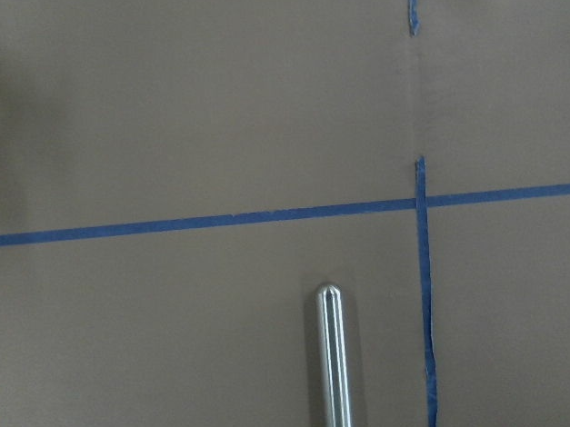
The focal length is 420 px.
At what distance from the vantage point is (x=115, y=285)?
0.370m

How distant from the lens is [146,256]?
0.369 metres

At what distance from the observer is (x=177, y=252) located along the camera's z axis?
370 mm

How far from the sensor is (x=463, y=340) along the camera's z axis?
38.6 centimetres

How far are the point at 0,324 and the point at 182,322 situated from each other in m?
0.159

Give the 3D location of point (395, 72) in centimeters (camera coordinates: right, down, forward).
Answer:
(9.5, -12.2, 36.7)

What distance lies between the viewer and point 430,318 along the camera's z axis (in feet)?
1.255

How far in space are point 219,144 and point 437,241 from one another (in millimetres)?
211

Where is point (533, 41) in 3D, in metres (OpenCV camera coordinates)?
(0.218, -0.151, 0.371)

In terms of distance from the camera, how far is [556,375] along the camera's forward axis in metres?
0.391

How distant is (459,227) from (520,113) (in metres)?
0.114

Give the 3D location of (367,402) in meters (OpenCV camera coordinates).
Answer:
(0.076, 0.173, 0.387)

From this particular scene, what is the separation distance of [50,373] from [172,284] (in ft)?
0.444

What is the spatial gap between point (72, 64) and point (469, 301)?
0.403m

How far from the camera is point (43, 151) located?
14.16 inches

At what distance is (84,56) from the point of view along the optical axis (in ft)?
1.166

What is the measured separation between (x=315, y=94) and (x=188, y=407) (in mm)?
301

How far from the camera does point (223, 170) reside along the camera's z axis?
1.202ft
